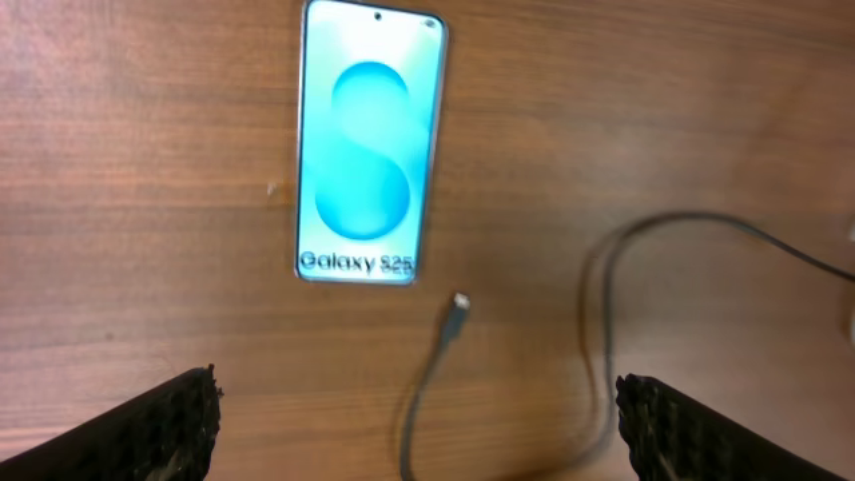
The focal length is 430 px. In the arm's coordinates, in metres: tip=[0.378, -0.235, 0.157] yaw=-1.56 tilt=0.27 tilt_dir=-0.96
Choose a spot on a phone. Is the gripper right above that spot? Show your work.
Phone: at (372, 67)
Spot straight below the gripper: (363, 218)
Error right in the image ≈ 0.008 m
Error up in the image ≈ 0.080 m
Image right, in the arm's axes = (cos(yaw), sin(yaw)) = (cos(-1.56), sin(-1.56)) = (0.011, -1.000)
Image up, in the arm's axes = (-sin(yaw), cos(yaw)) = (1.000, 0.011)
Move = error right * image right + error up * image up = 0.008 * (0.011, -1.000) + 0.080 * (1.000, 0.011) = (0.080, -0.007) m
New position = tip + move = (0.378, -0.235) + (0.080, -0.007) = (0.458, -0.242) m
Distance to move = sqrt(0.080^2 + (-0.007)^2) = 0.080 m
Lined up (within 0.02 m)? 0.080 >= 0.02, so no
